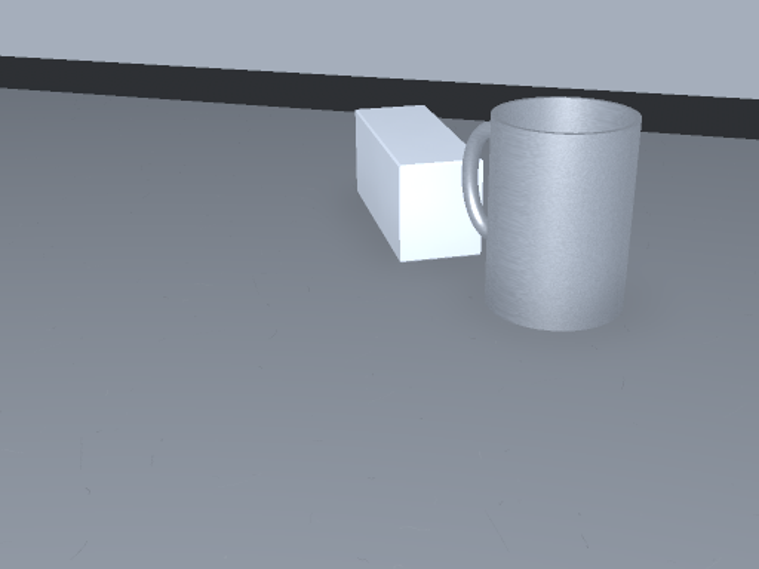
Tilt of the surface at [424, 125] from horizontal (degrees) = 0
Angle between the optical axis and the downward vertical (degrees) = 66
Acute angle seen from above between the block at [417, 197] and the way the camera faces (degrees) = 12
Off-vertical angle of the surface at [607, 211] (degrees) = 0
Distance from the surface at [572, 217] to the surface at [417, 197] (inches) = 5
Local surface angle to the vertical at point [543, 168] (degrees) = 0
